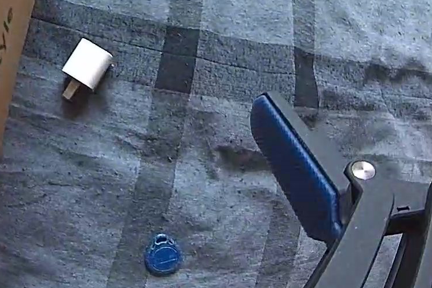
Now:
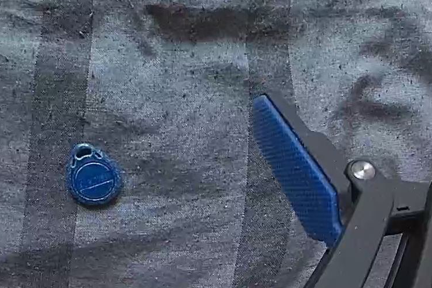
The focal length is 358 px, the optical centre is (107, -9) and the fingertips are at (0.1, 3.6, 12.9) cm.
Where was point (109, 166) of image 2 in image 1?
[176, 250]
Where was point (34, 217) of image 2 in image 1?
[115, 280]
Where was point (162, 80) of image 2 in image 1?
[219, 196]
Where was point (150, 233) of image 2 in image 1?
out of view
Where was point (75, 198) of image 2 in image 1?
[148, 269]
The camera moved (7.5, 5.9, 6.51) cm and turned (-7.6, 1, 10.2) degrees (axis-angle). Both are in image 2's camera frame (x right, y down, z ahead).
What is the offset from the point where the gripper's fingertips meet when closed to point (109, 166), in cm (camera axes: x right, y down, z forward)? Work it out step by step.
Same point in image 1: (176, 250)
Lens distortion: too large to triangulate
Depth by eye ≈ 16.5 cm
Right of the camera ≈ 0.1 cm
Down from the camera ≈ 8.8 cm
From the fingertips = (right, down, depth) - fingertips = (0.1, 8.8, 16.5) - (0.1, 3.6, 12.9) = (0.0, 5.2, 3.6) cm
Between the fingers? no
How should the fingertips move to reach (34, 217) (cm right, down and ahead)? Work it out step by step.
Same point in image 1: (115, 280)
Lens distortion: too large to triangulate
Depth by eye ≈ 15.7 cm
Right of the camera ≈ -3.8 cm
Down from the camera ≈ 11.8 cm
From the fingertips = (right, down, depth) - fingertips = (-3.8, 11.8, 15.7) - (0.1, 3.6, 12.9) = (-3.9, 8.2, 2.8) cm
Between the fingers? no
